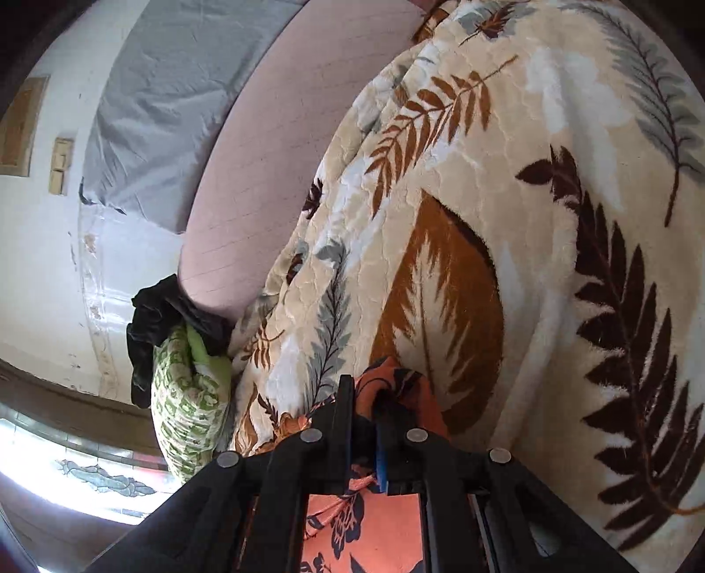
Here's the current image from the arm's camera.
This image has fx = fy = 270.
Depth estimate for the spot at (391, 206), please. That's 9.0 in.
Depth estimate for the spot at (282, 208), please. That's 14.3 in.
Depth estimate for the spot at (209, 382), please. That's 17.5 in.
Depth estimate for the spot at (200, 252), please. That's 16.4 in.
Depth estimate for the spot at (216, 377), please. That's 18.0 in.
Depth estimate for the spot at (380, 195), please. That's 9.7 in.
